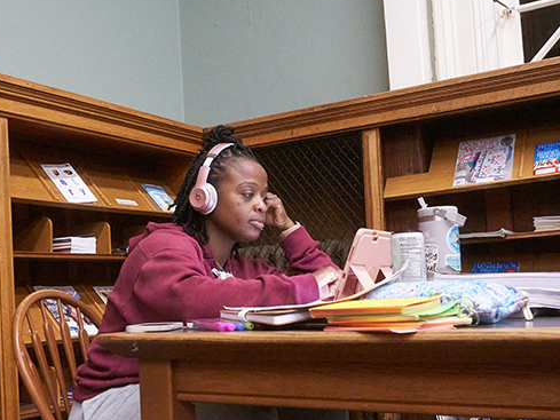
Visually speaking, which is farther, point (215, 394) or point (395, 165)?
point (395, 165)

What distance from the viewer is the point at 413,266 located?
1.36 metres

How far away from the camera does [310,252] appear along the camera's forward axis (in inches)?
85.4

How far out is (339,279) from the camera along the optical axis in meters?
1.32

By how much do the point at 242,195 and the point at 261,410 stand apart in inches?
25.0

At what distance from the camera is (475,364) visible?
0.94m

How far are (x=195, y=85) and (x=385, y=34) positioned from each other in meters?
1.07

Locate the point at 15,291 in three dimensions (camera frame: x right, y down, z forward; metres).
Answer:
(-0.93, 0.29, 2.85)

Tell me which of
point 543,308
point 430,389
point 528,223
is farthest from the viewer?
point 528,223

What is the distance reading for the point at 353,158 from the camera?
3.33m

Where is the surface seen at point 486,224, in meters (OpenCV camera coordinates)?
(0.76, 0.06, 3.22)

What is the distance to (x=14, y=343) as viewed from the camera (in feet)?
5.74

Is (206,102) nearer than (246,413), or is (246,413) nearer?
(246,413)

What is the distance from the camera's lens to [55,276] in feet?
10.1

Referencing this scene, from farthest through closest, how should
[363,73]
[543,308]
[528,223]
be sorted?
1. [363,73]
2. [528,223]
3. [543,308]

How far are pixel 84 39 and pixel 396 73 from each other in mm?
1384

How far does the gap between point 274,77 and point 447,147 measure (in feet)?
3.47

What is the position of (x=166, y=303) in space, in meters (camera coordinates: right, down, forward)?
(-0.21, 0.17, 1.51)

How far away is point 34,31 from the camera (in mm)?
3421

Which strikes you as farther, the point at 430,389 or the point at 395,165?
the point at 395,165

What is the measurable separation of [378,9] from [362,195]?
0.91 metres

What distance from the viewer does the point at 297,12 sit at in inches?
156

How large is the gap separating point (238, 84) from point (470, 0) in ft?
3.88
